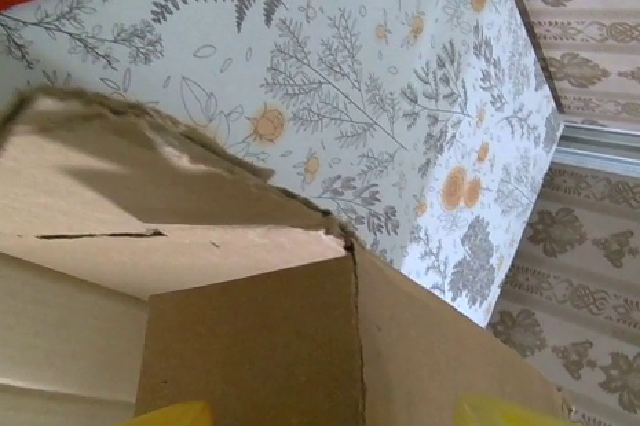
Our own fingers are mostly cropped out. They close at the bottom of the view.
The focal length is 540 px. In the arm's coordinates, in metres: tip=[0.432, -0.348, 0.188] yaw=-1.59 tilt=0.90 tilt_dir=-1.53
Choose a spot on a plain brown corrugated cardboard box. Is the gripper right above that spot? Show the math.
Plain brown corrugated cardboard box: at (333, 368)
Spot straight below the gripper: (334, 424)
Offset right in the image ≈ 0.005 m
Offset up in the image ≈ 0.008 m
Image right, in the arm's axes = (cos(yaw), sin(yaw)) = (cos(-1.59), sin(-1.59)) = (-0.019, -1.000)
Image up, in the arm's axes = (-sin(yaw), cos(yaw)) = (1.000, -0.019)
Move = offset right · image right + offset up · image up = 0.005 · (-0.019, -1.000) + 0.008 · (1.000, -0.019) = (0.008, -0.005) m
Target = tip + move = (0.432, -0.348) + (0.008, -0.005) = (0.440, -0.353) m
Distance to move = √(0.008² + (-0.005)²) = 0.009 m
Lined up (within 0.02 m)? 0.009 < 0.02, so yes
